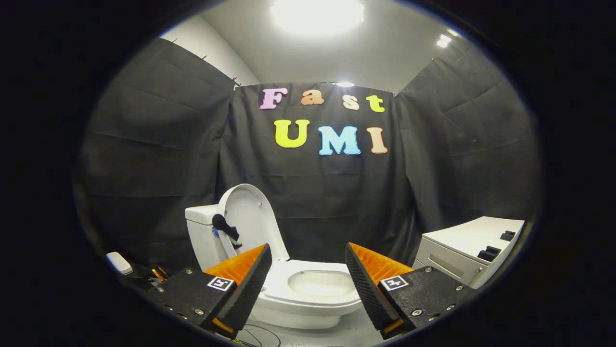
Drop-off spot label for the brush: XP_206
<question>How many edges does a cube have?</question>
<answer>A cube has twelve edges.</answer>
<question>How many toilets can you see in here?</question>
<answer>Just one</answer>
<question>Depth of point (x=227, y=87) from the viewer in centimeters? Answer in JSON.</question>
<answer>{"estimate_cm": 130}</answer>
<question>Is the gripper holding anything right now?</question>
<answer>No, nothing</answer>
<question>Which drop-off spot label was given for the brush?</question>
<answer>The brush's drop-off spot label is XP_206.</answer>
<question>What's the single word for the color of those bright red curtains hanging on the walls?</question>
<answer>Black</answer>
